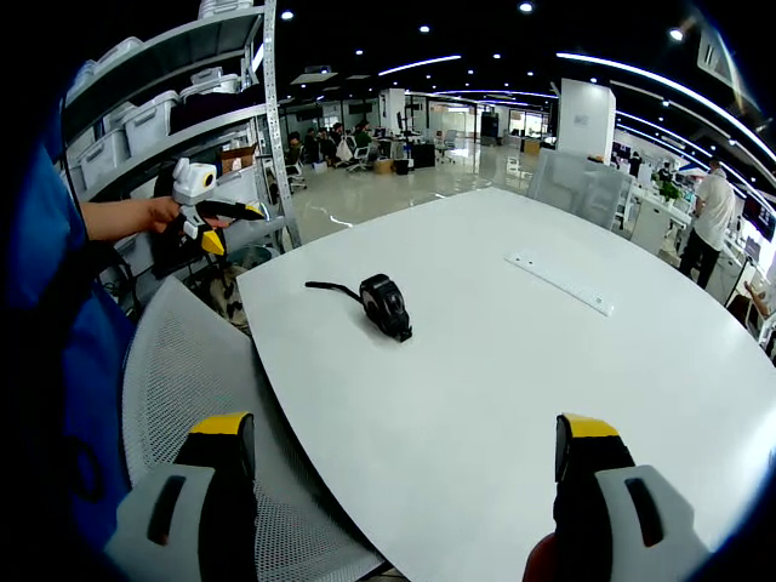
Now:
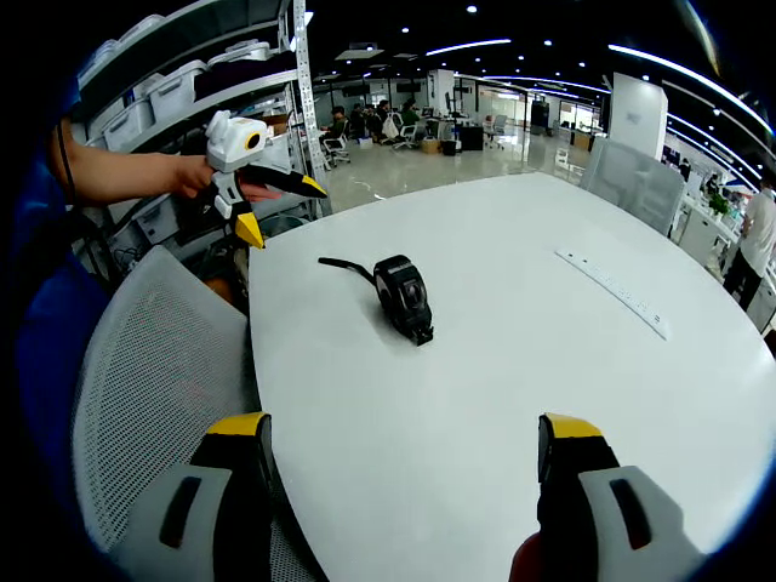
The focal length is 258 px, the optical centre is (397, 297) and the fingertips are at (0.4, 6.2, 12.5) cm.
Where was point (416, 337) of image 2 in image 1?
[399, 336]
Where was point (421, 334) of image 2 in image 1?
[402, 332]
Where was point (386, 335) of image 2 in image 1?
[374, 337]
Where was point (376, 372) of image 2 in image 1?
[372, 366]
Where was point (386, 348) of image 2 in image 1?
[376, 348]
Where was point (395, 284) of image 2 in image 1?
[380, 296]
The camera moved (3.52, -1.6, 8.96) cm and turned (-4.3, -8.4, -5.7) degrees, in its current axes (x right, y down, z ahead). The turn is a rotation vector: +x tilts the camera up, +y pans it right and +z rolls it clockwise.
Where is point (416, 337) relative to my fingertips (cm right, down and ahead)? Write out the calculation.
Match in image 1: (399, 336)
Lens distortion: small
With the camera's turn undone = (399, 336) rotated by (4.3, 8.4, 5.7) degrees = (434, 319)
Disparity in x = 434 - 416 = 18 px
Pixels from centre = 434 - 397 = 37 px
Depth = (focal length * move right - pixels from centre * move ahead) / disparity = (258 * 3.52 - 37 * 8.96) / 18 = (908.16 - 331.52) / 18 = 576.64 / 18 = 32.0 cm
Right of the camera = (x - centre x) * depth / focal length = (416 - 397) * 32.0 / 258 = 2.4 cm
Down from the camera = (y - centre y) * depth / focal length = (337 - 297) * 32.0 / 258 = 5.0 cm
Offset = (right, down, depth) - fingertips = (2.4, 5.0, 32.0) - (0.4, 6.2, 12.5) = (2.0, -1.2, 19.5) cm
If I closed now, would that point be between the fingertips? no
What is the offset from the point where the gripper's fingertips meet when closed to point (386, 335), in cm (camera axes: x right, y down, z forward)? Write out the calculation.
Match in image 1: (374, 337)
Lens distortion: small
With the camera's turn undone = (374, 337) rotated by (4.3, 8.4, 5.7) degrees = (409, 317)
Disparity in x = 409 - 386 = 23 px
Pixels from centre = 409 - 397 = 12 px
Depth = (focal length * move right - pixels from centre * move ahead) / disparity = (258 * 3.52 - 12 * 8.96) / 23 = (908.16 - 107.52) / 23 = 800.64 / 23 = 34.8 cm
Right of the camera = (x - centre x) * depth / focal length = (386 - 397) * 34.8 / 258 = -1.5 cm
Down from the camera = (y - centre y) * depth / focal length = (335 - 297) * 34.8 / 258 = 5.1 cm
Offset = (right, down, depth) - fingertips = (-1.5, 5.1, 34.8) - (0.4, 6.2, 12.5) = (-1.9, -1.1, 22.3) cm
If I closed now, would that point be between the fingertips? no
